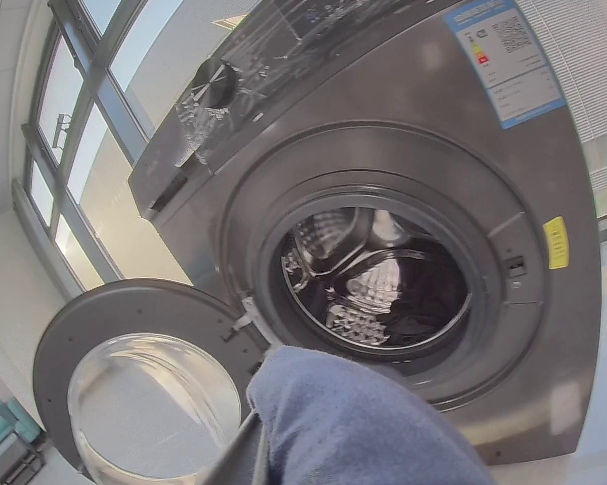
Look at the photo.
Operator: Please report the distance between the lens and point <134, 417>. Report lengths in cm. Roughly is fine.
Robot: about 31cm
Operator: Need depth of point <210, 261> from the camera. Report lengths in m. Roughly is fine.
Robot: about 0.42m
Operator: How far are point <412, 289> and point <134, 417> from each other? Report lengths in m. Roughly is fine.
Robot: about 0.57m
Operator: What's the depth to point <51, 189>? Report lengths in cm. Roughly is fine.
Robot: about 200cm
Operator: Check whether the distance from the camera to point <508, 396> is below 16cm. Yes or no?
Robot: no
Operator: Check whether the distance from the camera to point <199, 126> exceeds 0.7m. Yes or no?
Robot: no
